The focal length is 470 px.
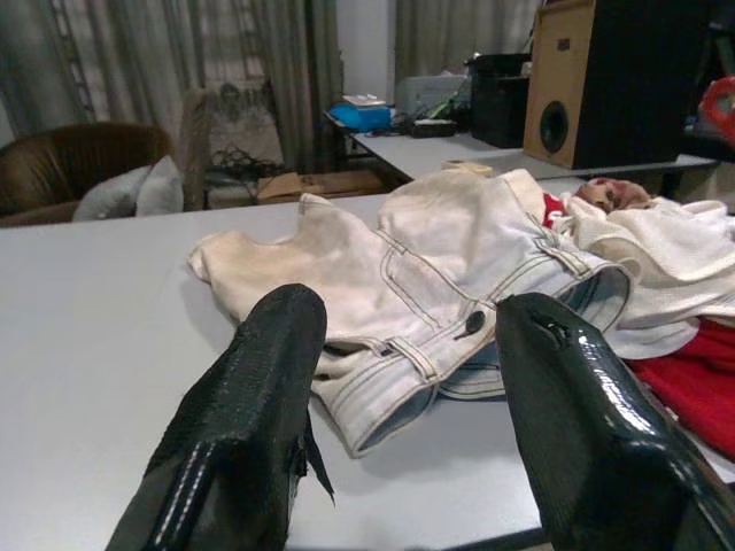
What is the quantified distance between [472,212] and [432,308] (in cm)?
10.3

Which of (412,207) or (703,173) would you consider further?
(703,173)

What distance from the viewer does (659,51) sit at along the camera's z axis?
91.5cm

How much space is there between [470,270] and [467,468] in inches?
5.41

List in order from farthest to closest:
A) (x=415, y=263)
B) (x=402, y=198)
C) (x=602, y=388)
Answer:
(x=402, y=198) → (x=415, y=263) → (x=602, y=388)

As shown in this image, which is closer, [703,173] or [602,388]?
[602,388]

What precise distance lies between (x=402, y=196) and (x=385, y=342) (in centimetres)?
29.5

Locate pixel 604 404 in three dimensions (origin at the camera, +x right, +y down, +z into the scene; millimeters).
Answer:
(32, 18, 63)

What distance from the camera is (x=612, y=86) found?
0.926 m

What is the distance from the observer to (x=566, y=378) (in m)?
0.069

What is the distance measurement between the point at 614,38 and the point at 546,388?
1037 millimetres

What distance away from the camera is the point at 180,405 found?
0.066 meters

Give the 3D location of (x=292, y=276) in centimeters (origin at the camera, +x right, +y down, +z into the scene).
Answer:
(-8.6, 0.2, 51.9)

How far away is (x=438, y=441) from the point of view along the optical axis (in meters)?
0.310

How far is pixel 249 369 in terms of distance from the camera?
6.9cm

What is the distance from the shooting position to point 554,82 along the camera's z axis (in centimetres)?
102.0

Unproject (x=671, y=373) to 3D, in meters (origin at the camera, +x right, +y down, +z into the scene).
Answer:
(0.220, 0.073, 0.339)

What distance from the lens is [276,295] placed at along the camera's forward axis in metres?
0.096

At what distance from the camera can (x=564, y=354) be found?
72mm

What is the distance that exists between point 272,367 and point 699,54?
1190mm

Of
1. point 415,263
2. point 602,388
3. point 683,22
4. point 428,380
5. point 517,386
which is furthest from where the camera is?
point 683,22

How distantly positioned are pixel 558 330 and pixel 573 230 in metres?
0.379

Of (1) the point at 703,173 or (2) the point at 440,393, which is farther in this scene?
(1) the point at 703,173
